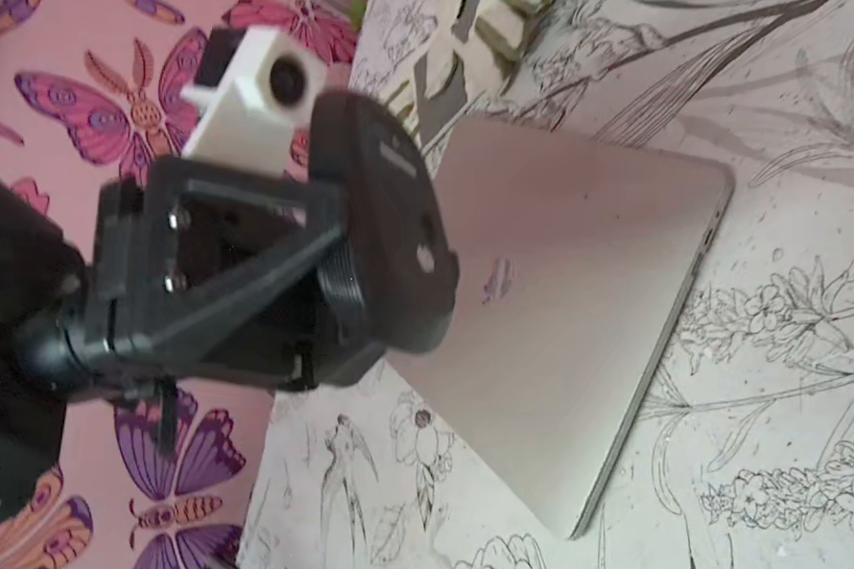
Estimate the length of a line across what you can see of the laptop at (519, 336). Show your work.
Actual size ≈ 21.3 cm
Edges: (473, 449), (599, 143)
Size in the image = √((599 - 473)² + (449 - 143)²) = 331 px
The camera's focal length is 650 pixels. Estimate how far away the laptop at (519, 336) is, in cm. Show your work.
Depth = focal length × actual size / size in the image = 650 × 21.3 / 331 = 41.8 cm
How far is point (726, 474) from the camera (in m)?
0.316
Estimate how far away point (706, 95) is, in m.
0.384
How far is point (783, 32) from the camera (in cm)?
35.5
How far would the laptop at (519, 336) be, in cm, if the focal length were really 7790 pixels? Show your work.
Depth = focal length × actual size / size in the image = 7790 × 21.3 / 331 = 501.3 cm
